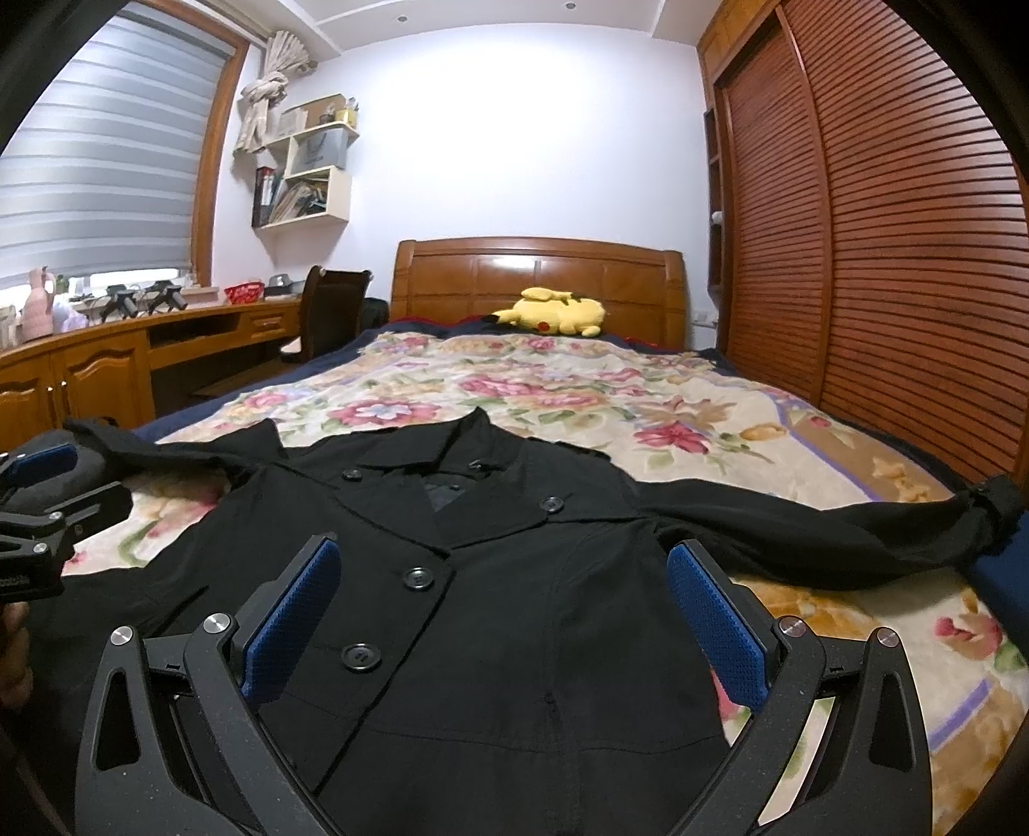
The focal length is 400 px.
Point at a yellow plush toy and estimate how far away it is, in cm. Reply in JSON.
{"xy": [545, 312], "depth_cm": 163.6}
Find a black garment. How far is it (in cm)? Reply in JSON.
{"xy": [541, 692], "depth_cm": 17.6}
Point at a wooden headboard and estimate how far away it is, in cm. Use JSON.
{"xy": [448, 280], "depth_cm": 187.4}
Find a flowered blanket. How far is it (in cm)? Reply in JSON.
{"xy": [666, 416], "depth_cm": 73.8}
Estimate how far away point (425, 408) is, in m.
0.77
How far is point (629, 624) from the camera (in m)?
0.21
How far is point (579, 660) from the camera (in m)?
0.19
